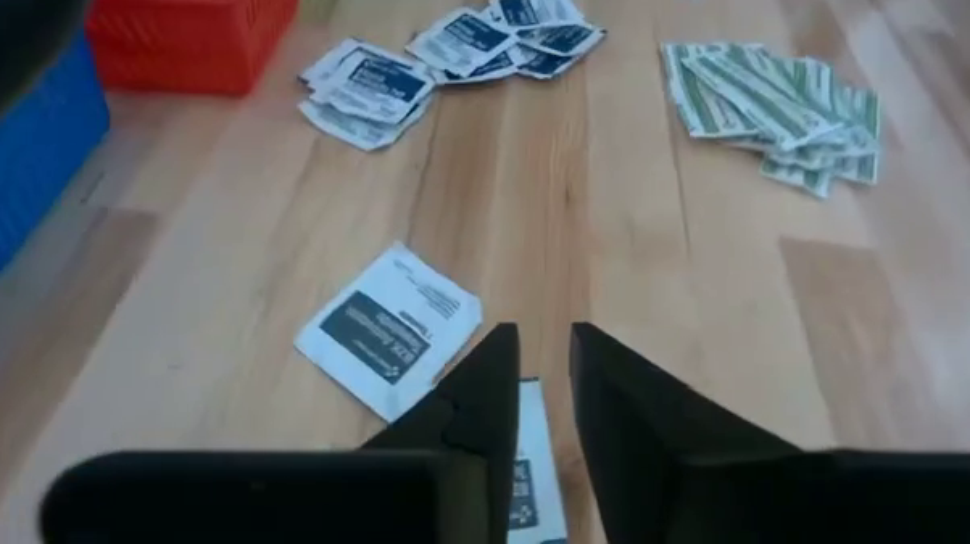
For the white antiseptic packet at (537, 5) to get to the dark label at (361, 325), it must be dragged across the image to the left.
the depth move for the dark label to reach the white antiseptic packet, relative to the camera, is farther
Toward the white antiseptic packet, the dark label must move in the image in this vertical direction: up.
